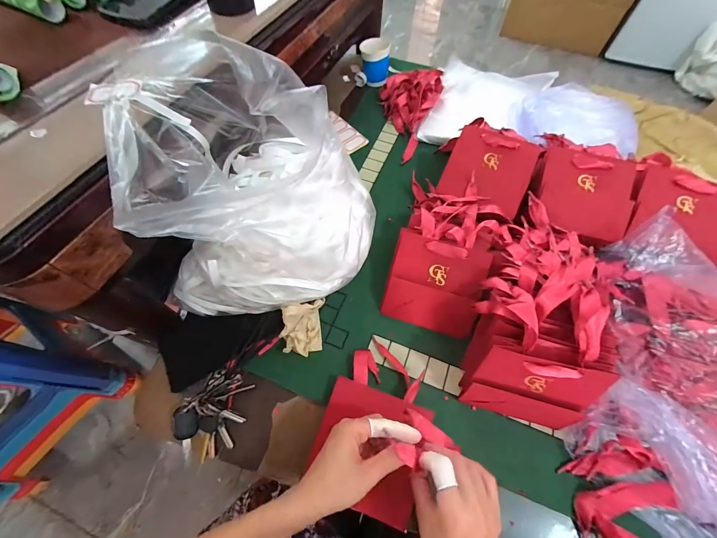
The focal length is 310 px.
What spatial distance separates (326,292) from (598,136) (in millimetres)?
675

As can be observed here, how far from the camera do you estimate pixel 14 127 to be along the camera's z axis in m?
0.318

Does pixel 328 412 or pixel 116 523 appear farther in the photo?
pixel 116 523

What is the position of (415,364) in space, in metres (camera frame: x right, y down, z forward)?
(0.086, 0.144, 0.468)

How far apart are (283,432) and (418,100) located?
0.707 meters

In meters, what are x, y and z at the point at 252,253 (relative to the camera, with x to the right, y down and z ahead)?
(-0.121, -0.017, 0.352)

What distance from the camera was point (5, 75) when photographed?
0.316 metres

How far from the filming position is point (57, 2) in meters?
0.386

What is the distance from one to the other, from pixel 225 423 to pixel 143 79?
17.19 inches

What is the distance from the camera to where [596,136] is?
650 millimetres

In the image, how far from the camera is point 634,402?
361mm

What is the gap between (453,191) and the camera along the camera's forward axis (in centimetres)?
54.2

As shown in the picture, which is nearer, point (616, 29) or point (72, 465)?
point (72, 465)

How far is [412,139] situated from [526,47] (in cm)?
163.2

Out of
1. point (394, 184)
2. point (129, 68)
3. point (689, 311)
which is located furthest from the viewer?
point (394, 184)

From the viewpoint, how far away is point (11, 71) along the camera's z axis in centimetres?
31.5

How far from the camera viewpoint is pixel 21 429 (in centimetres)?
66.3

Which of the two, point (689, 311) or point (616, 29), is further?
point (616, 29)

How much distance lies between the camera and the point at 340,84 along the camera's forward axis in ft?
2.527

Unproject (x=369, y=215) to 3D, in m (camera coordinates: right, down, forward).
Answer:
(0.015, -0.074, 0.426)

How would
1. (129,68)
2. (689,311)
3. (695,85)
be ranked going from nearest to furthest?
(129,68) < (689,311) < (695,85)

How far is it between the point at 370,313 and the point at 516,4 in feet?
6.949

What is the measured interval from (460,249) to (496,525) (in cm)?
32.2
